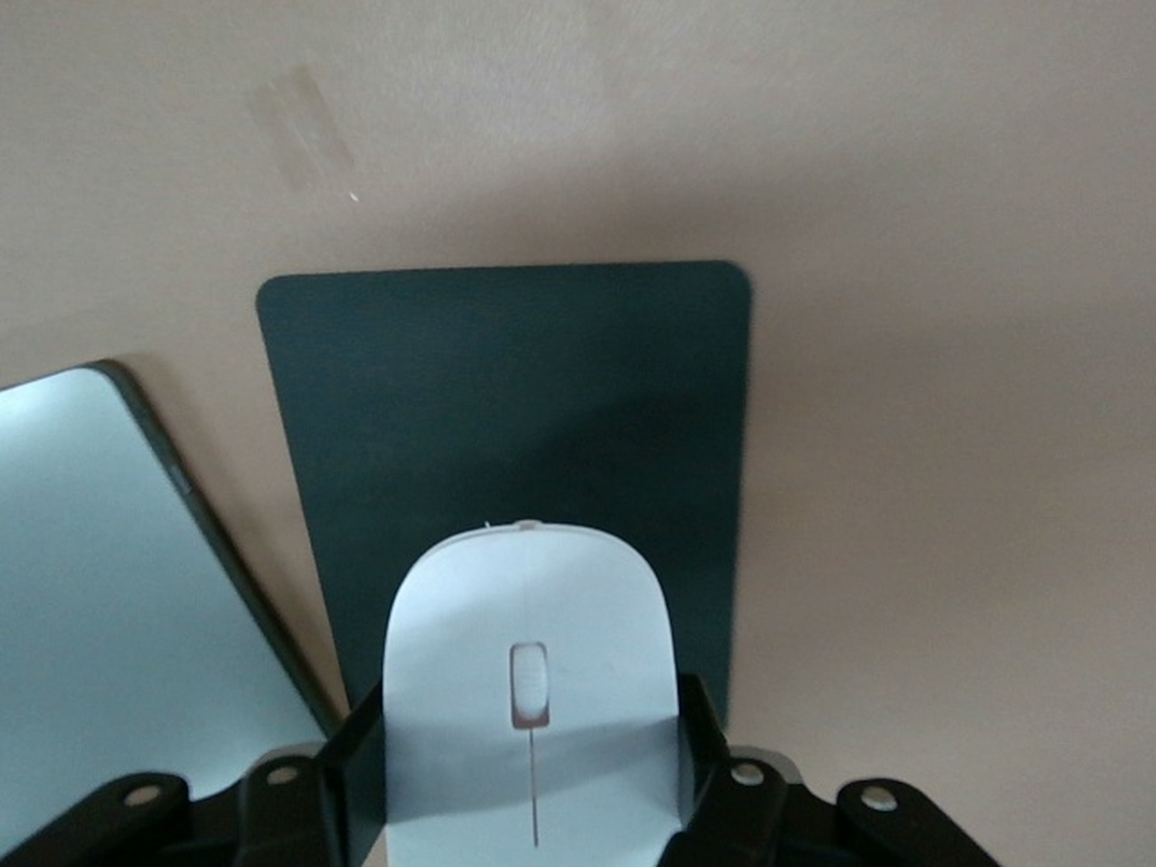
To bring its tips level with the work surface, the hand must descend 0.100 meters.
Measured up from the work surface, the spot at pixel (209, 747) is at 0.021 meters.
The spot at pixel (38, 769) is 0.022 meters above the work surface.
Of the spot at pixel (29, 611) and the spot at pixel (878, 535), the spot at pixel (878, 535) is lower.
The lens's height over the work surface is 0.222 meters.
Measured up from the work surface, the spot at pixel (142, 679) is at 0.019 meters.
